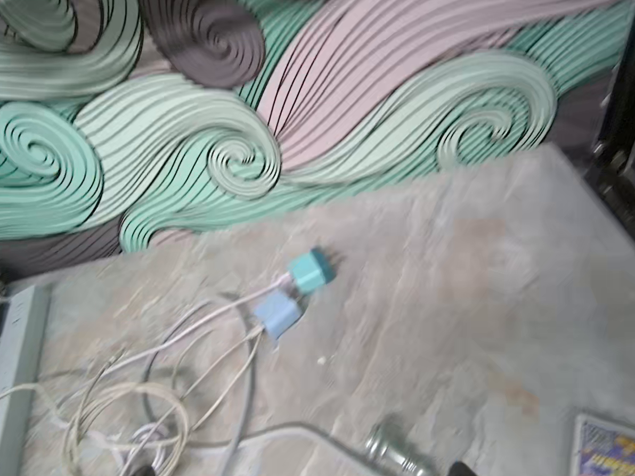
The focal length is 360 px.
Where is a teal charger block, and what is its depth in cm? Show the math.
Position in the image: (309, 268)
Edge pixels: (293, 280), (327, 261)
Apparent span = √((327 - 293)² + (280 - 261)²) = 39 px
Real span ≈ 4.8 cm
Depth = focal length · real span / apparent span = 360 · 4.8 / 39 = 44.3 cm
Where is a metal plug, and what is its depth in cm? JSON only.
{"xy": [388, 445], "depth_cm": 30.5}
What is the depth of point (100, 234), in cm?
62.0
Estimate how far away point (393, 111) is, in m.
0.458
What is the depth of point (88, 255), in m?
0.652
